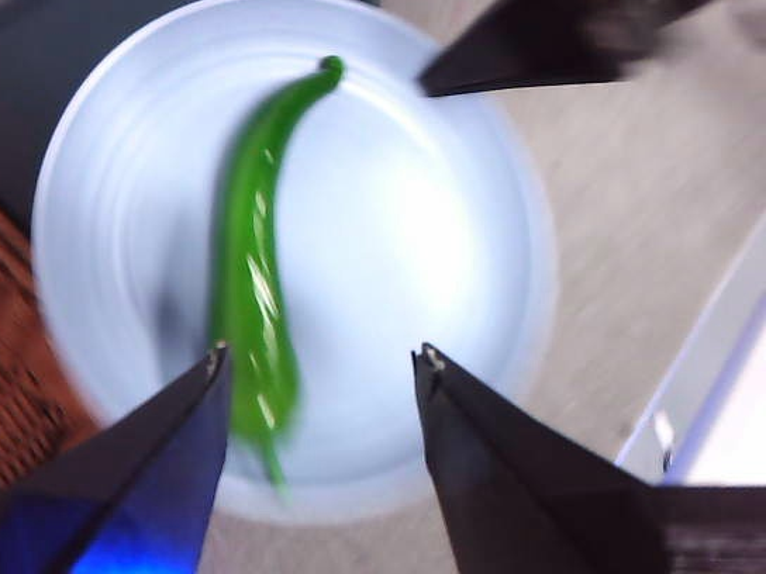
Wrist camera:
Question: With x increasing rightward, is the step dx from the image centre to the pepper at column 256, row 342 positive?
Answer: no

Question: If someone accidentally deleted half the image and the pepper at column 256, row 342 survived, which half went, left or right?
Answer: right

